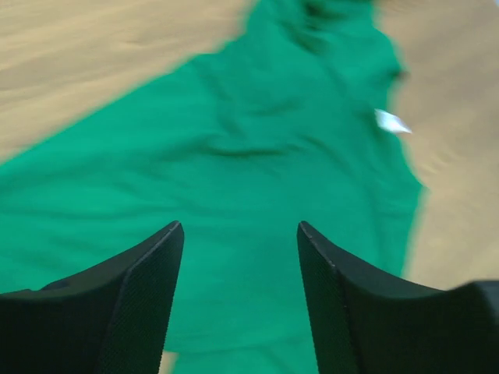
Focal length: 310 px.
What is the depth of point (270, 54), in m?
0.340
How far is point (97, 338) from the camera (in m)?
0.067
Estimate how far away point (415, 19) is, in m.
0.429
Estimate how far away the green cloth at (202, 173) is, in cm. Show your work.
Physical size ≈ 29.6 cm
Edge pixels: (146, 84), (306, 335)
Size in the image = √((306 − 146)² + (335 − 84)²) = 298 px
Depth = focal length × physical size / size in the image = 310 × 29.6 / 298 = 30.8 cm
